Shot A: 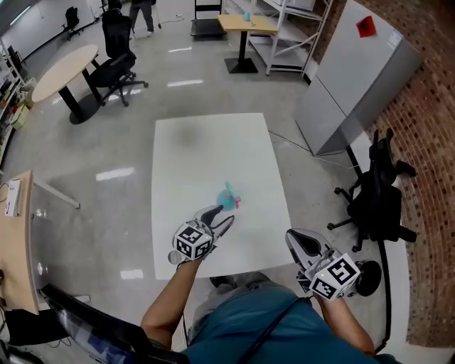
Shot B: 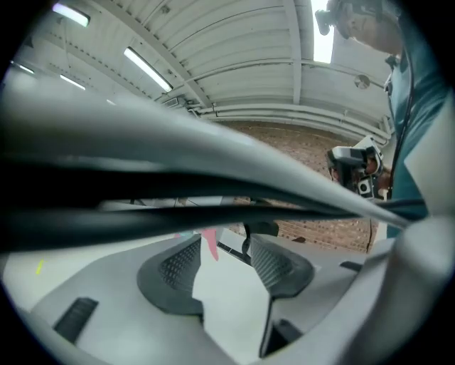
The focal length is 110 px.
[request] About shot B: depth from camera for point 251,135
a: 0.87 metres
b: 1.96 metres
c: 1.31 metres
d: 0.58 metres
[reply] b
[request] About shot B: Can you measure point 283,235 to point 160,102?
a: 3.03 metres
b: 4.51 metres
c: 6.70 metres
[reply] b
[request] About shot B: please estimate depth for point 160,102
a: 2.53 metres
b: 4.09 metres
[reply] a
